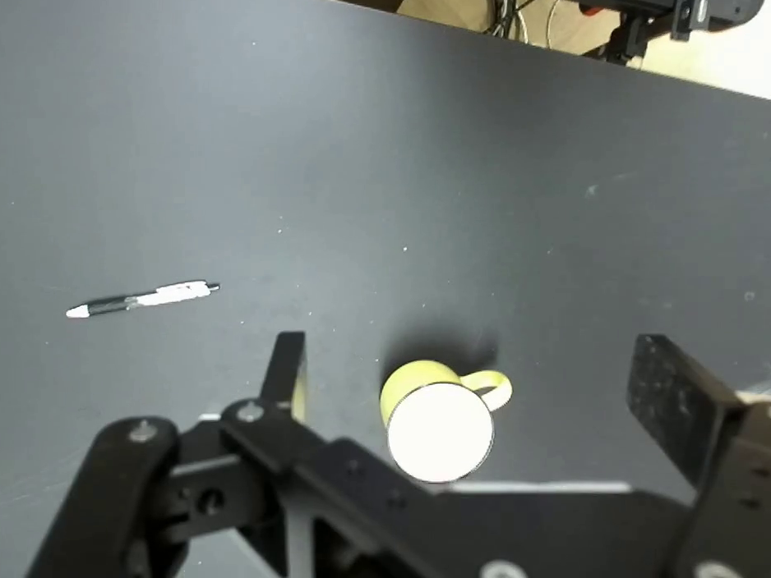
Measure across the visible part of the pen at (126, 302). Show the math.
Physical size ≈ 14.4 cm
Edges: (66, 314), (219, 284)
Size in pixels = √((219 − 66)² + (314 − 284)²) = 156 px
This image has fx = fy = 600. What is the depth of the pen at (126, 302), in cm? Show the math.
Depth = focal length × physical size ÷ size in pixels = 600 × 14.4 ÷ 156 = 55.4 cm
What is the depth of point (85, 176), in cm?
54.5
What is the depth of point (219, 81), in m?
0.543
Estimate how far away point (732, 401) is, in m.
0.126
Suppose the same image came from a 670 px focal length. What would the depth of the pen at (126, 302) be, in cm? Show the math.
Depth = focal length × physical size ÷ size in pixels = 670 × 14.4 ÷ 156 = 61.8 cm
